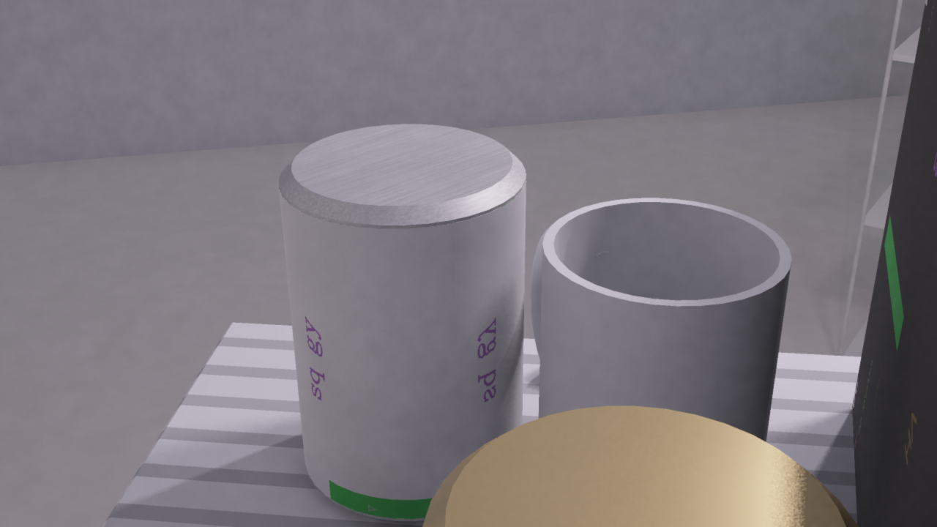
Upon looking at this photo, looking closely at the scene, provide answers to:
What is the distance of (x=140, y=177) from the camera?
3027 mm

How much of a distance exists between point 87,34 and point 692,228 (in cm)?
296.6

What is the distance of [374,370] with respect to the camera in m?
0.316

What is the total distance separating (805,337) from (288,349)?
1.942 m

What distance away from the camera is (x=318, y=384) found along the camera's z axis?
0.330m

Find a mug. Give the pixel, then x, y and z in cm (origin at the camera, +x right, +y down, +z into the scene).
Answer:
[660,336], at (4.8, 1.8, 27.3)

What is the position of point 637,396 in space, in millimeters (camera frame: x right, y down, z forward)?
(44, 35, 283)

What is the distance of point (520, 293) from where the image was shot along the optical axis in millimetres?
333

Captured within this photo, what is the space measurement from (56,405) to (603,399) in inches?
76.13

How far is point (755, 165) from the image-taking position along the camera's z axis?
3.062 meters

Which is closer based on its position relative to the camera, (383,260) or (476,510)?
(476,510)

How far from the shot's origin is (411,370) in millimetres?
315

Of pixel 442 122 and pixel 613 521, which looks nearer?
pixel 613 521

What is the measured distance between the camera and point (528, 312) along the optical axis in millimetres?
2328

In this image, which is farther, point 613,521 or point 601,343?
point 601,343

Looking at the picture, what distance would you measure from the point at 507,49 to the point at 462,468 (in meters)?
3.145

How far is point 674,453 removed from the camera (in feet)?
0.643

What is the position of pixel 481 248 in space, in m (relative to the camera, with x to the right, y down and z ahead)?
(0.004, -0.004, 0.306)
